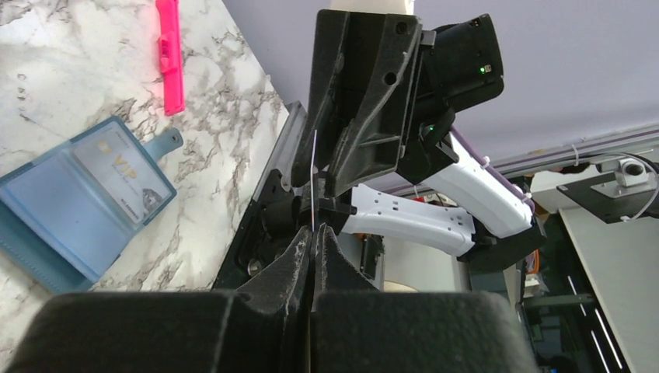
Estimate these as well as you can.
Judging from the image, how far is pixel (181, 210) from pixel (451, 36)? (in cm) Number only. 33.8
What's the 3D distance pixel (417, 109) to pixel (565, 315)? (in cm) Number only. 346.2
Does pixel (417, 109) or pixel (565, 315) sit farther from the camera? pixel (565, 315)
Quick one: pixel (641, 305) or pixel (451, 36), which is farther out from the camera? pixel (641, 305)
At what distance from the camera does pixel (601, 154) appear? (in cm) Number only. 69.1
